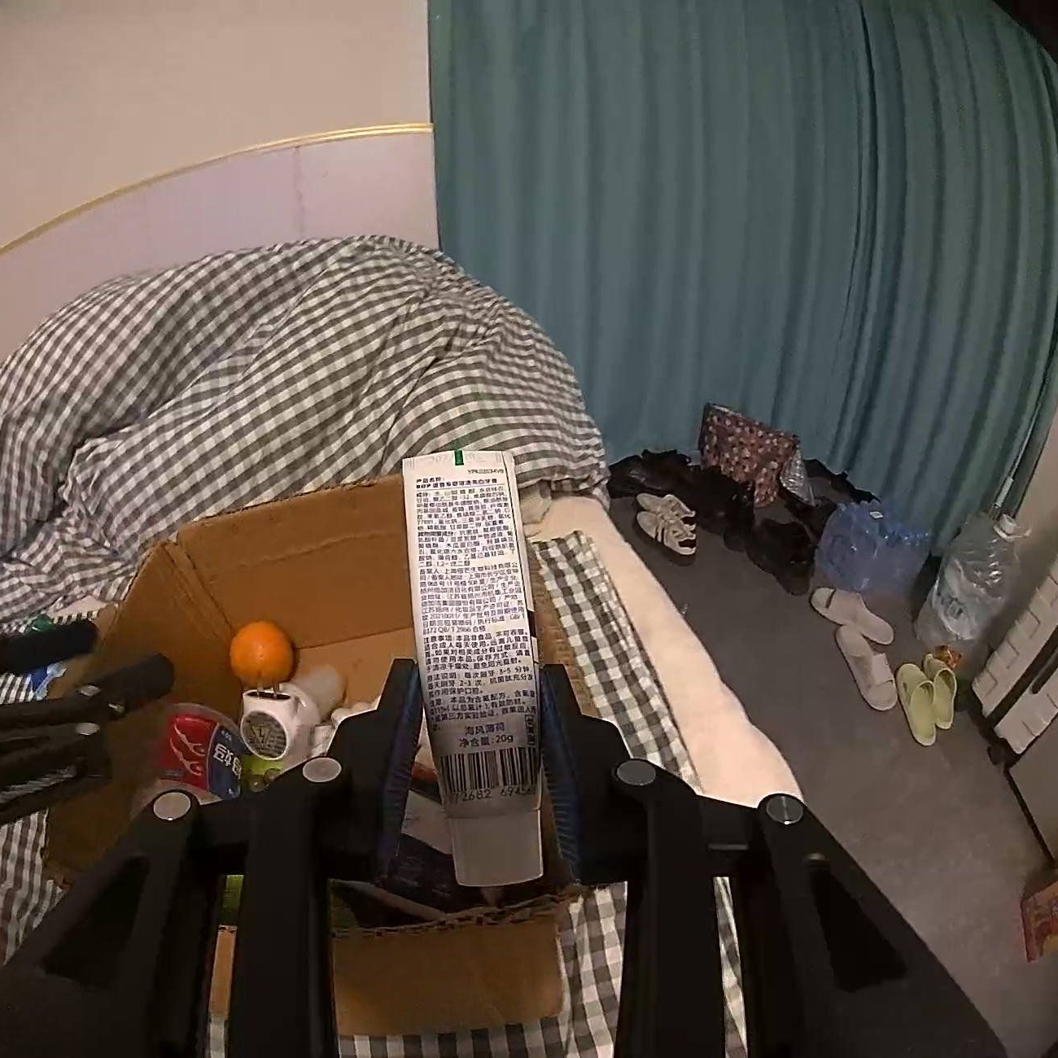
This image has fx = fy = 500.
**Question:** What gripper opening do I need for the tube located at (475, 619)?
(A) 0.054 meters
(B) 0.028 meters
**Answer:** (B) 0.028 meters

